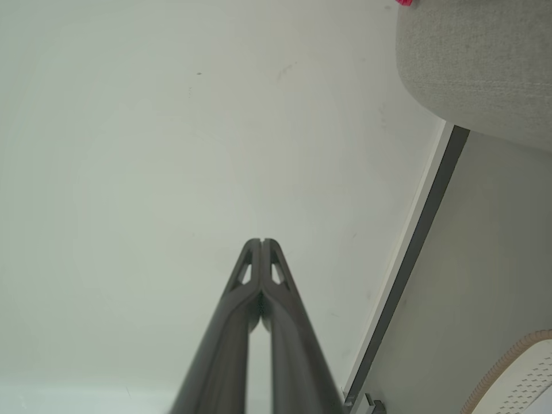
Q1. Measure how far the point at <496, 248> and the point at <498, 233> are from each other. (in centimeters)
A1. 3.1 centimeters

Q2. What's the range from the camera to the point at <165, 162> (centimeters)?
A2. Around 61.2 centimeters.

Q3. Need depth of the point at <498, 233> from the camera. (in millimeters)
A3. Roughly 548 millimeters from the viewpoint.

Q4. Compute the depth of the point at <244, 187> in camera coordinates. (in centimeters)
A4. 65.1 centimeters from the camera.

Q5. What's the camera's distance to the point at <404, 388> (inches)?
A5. Estimated at 29.9 inches.

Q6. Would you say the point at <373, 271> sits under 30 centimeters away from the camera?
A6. No

